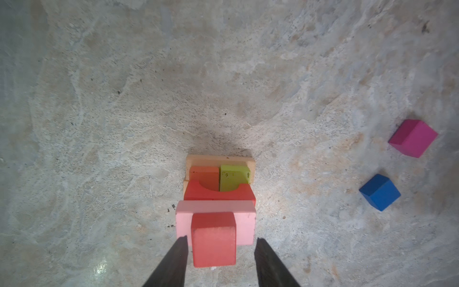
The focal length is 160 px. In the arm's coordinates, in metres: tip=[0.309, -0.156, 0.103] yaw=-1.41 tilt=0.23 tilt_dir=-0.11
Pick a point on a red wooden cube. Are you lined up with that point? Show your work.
Red wooden cube: pixel (213, 238)
Where the gripper would land: (220, 232)
Offset right in the picture ≈ -0.005 m
Offset up in the picture ≈ -0.004 m
Picture right, in the arm's axes = (cos(yaw), sin(yaw)) = (cos(-1.41), sin(-1.41)) = (0.160, -0.987)
Picture up, in the arm's axes = (-sin(yaw), cos(yaw)) = (0.987, 0.160)
Move = offset right × picture right + offset up × picture up = -0.005 × (0.160, -0.987) + (-0.004) × (0.987, 0.160) = (-0.005, 0.004) m
New position = tip + move = (0.309, -0.156) + (-0.005, 0.004) = (0.304, -0.152) m
Length of the move = √((-0.005)² + 0.004²) = 0.006 m
Lined up (within 0.02 m)? 0.006 < 0.02, so yes
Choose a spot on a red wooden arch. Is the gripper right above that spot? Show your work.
Red wooden arch: pixel (218, 196)
Where the gripper would land: (220, 232)
Offset right in the picture ≈ 0.000 m
Offset up in the picture ≈ 0.006 m
Picture right, in the arm's axes = (cos(yaw), sin(yaw)) = (cos(-1.41), sin(-1.41)) = (0.160, -0.987)
Picture up, in the arm's axes = (-sin(yaw), cos(yaw)) = (0.987, 0.160)
Move = offset right × picture right + offset up × picture up = 0.000 × (0.160, -0.987) + 0.006 × (0.987, 0.160) = (0.006, 0.001) m
New position = tip + move = (0.309, -0.156) + (0.006, 0.001) = (0.315, -0.155) m
Length of the move = √(0.006² + 0.001²) = 0.006 m
Lined up (within 0.02 m)? 0.006 < 0.02, so yes
